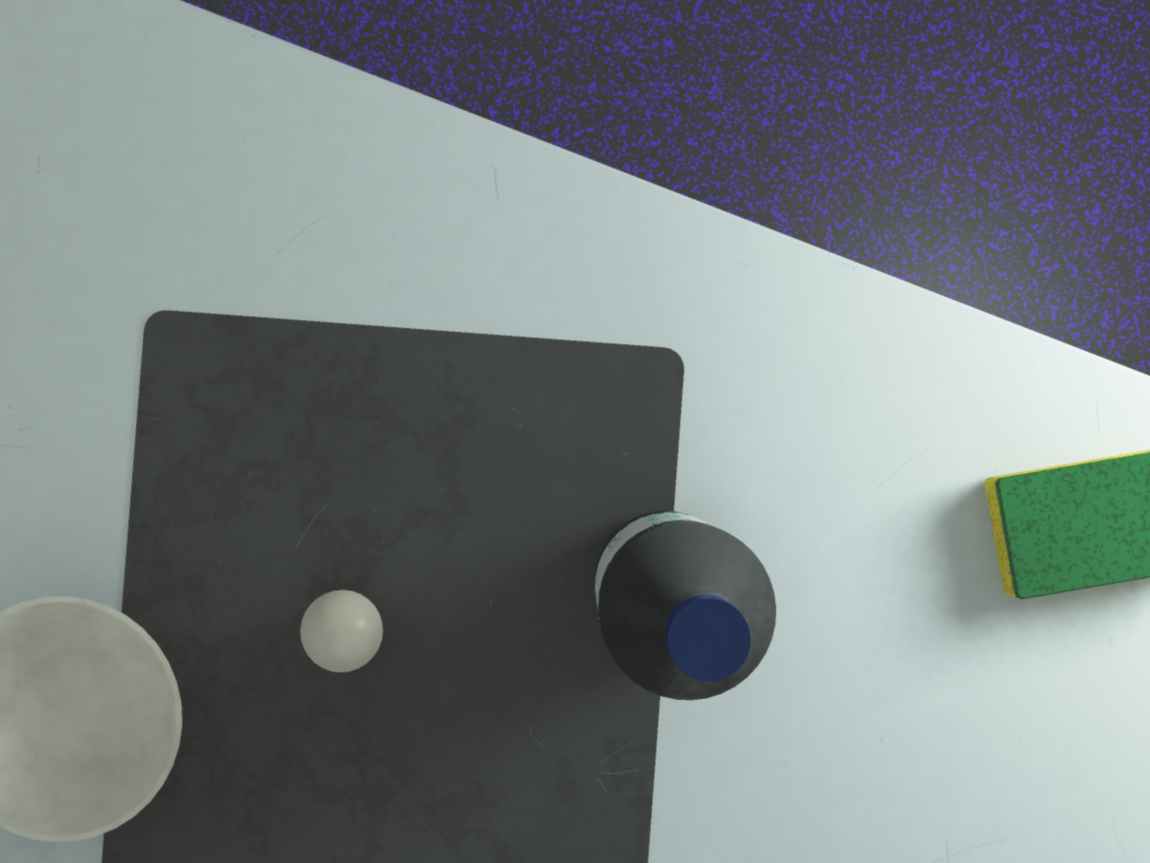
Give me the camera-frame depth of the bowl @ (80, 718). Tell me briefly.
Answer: The picture puts the bowl @ (80, 718) at a depth of 905mm.
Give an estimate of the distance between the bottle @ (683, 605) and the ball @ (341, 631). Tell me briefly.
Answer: distance from the bottle @ (683, 605) to the ball @ (341, 631) is roughly 302mm
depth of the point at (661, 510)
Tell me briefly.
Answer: The camera is separated from the point at (661, 510) by 910mm.
